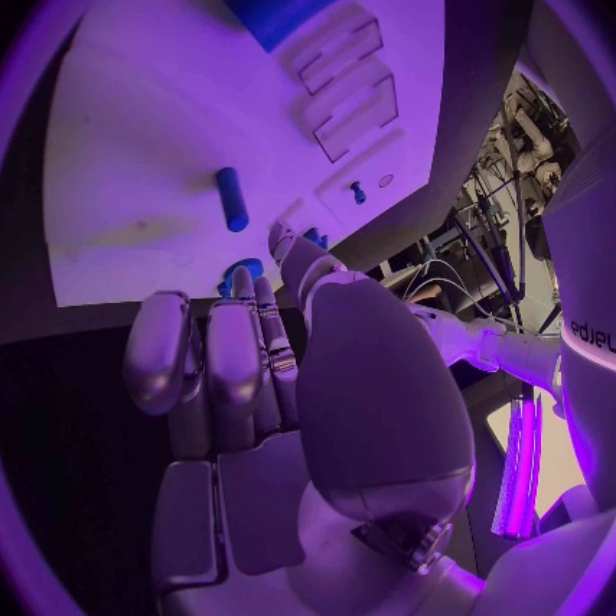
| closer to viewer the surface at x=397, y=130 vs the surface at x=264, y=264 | the surface at x=397, y=130 |
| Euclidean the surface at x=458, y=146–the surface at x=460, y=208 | 49.8 cm |
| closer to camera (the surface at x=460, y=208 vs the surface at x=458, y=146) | the surface at x=458, y=146 |
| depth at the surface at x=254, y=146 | 12.5 cm |
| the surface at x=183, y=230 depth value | 15.9 cm |
